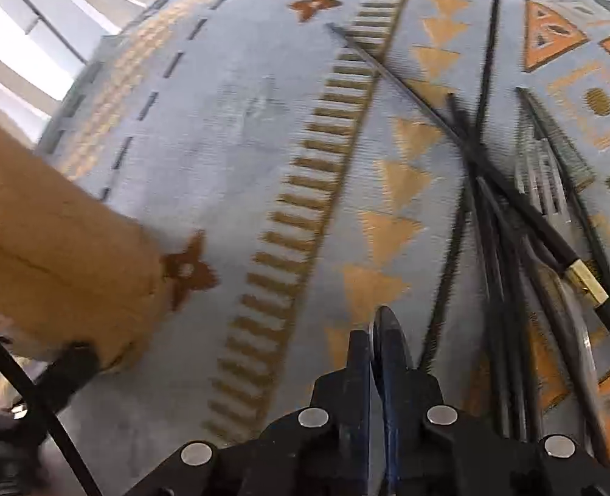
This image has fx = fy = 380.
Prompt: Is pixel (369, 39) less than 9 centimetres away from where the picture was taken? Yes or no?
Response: no

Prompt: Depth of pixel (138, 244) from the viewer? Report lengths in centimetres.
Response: It's about 17.9 centimetres away.

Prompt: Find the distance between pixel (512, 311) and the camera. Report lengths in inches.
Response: About 5.0 inches.

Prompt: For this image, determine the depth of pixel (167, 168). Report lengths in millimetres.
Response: Somewhere near 217 millimetres.

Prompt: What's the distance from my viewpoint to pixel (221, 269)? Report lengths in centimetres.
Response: 17.9 centimetres, roughly.

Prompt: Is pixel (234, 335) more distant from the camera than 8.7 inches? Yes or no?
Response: no

